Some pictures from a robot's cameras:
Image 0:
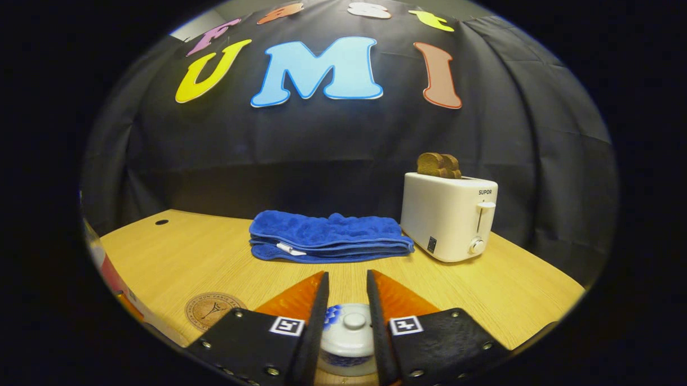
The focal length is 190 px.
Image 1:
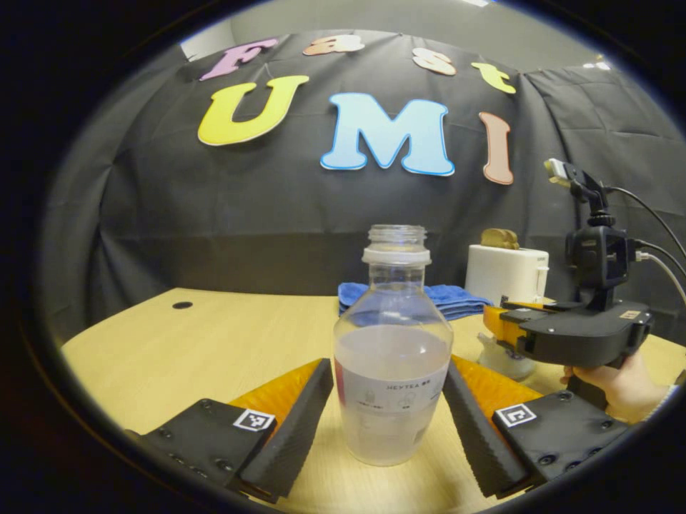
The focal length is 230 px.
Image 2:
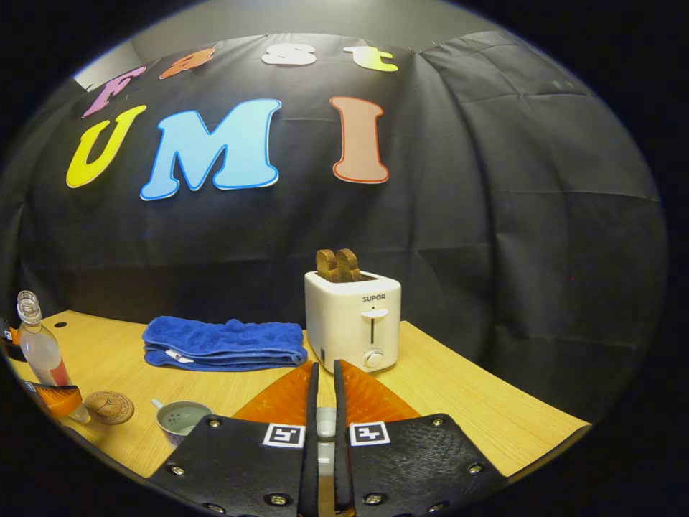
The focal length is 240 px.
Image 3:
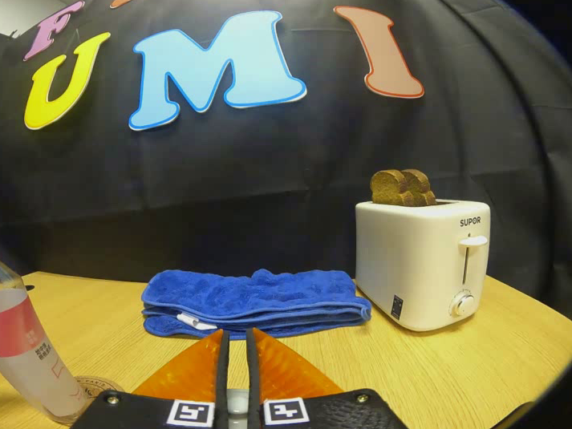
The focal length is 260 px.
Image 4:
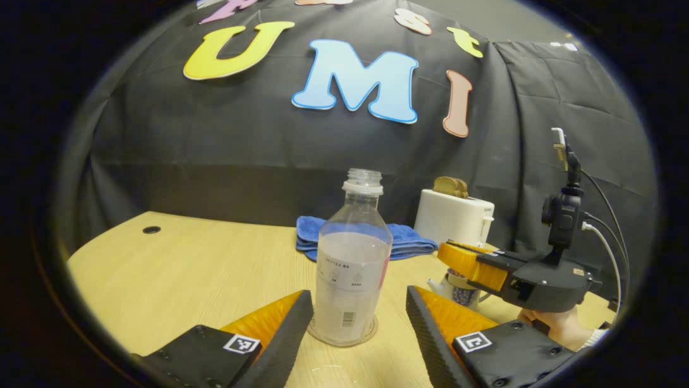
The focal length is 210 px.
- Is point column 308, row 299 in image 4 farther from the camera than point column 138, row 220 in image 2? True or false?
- false
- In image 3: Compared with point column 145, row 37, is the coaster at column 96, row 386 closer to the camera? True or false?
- true
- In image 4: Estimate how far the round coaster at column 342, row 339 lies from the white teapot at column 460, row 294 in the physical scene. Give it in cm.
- 16.3 centimetres
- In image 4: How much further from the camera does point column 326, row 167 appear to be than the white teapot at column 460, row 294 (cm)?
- 33.7 centimetres
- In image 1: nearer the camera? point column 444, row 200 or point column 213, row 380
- point column 213, row 380
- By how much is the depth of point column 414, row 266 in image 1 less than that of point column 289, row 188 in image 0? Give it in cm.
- 33.7 centimetres
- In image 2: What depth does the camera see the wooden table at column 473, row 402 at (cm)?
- 19.6 centimetres
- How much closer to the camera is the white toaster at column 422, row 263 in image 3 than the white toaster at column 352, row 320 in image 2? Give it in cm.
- 5.4 centimetres
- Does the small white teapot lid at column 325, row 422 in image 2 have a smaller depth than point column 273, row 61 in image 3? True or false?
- true
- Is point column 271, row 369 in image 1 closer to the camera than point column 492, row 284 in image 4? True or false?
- false
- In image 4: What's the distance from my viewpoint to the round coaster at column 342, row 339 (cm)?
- 16.2 centimetres
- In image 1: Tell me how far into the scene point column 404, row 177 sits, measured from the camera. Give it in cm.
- 54.4 centimetres
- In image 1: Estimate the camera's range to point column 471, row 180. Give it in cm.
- 54.5 centimetres
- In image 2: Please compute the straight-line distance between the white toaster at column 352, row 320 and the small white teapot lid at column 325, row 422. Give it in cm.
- 21.4 centimetres
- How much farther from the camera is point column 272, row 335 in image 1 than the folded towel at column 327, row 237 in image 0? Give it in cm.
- 5.4 centimetres
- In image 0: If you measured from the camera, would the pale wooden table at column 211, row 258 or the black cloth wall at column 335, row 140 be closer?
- the pale wooden table
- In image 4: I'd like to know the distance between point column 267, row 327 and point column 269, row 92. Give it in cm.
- 59.2 centimetres
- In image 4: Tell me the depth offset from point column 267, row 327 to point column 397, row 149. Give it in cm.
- 49.9 centimetres
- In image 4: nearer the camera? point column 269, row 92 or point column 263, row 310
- point column 263, row 310
